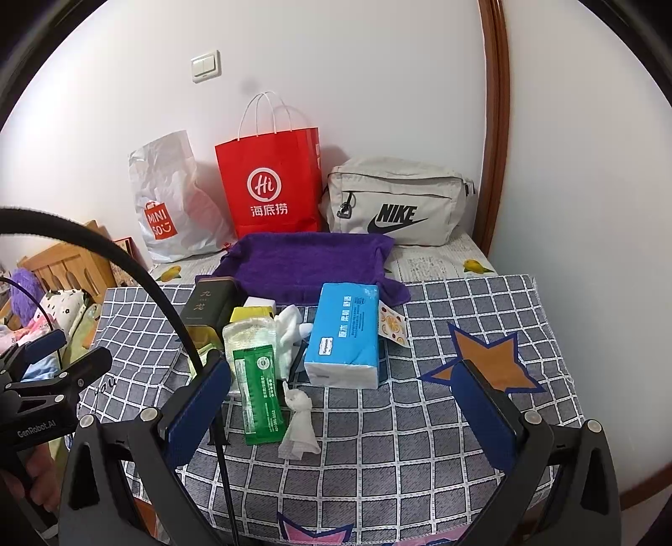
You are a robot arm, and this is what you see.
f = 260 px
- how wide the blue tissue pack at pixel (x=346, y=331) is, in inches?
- 3.4 inches.
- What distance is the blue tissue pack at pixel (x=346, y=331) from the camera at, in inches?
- 12.8 inches.
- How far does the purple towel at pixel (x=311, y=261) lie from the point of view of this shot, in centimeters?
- 56.1 centimeters.
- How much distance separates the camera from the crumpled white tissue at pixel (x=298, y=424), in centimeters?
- 26.7 centimeters.
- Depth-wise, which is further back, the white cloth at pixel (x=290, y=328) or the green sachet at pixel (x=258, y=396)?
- The white cloth.
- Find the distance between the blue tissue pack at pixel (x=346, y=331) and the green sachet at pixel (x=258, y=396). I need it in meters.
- 0.141 meters.
